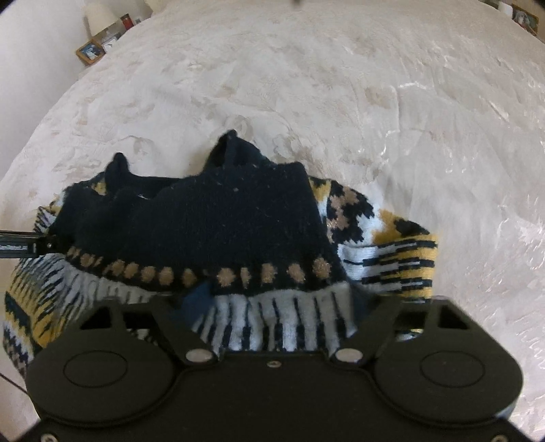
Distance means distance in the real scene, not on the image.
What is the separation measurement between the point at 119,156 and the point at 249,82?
0.602 feet

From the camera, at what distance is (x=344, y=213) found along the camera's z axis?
15.8 centimetres

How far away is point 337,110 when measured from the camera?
220 mm

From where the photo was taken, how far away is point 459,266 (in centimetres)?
13.1

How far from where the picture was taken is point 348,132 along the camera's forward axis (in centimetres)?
20.2

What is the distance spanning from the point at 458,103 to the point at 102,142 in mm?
477

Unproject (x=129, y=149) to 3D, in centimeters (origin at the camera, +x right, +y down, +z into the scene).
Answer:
(-18.6, -9.9, 27.0)

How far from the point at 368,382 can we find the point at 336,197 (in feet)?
0.431

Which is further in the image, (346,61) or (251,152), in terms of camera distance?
(346,61)

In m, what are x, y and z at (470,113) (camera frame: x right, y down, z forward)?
(0.207, -0.122, 0.190)

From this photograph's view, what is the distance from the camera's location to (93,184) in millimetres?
239

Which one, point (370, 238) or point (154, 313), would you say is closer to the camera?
point (154, 313)

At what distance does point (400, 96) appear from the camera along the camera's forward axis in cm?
22.0

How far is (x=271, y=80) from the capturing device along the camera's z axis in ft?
0.900

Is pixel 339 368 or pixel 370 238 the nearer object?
pixel 339 368

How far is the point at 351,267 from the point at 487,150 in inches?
6.88

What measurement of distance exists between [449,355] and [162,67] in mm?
570

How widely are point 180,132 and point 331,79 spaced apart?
184mm

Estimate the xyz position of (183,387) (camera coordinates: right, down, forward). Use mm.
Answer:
(-20, 35, 45)

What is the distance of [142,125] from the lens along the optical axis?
292mm

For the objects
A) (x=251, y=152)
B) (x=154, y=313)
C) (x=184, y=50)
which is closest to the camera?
(x=154, y=313)

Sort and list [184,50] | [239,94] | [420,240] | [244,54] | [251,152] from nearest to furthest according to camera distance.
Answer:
[420,240] < [251,152] < [239,94] < [244,54] < [184,50]

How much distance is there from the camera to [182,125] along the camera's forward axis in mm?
263
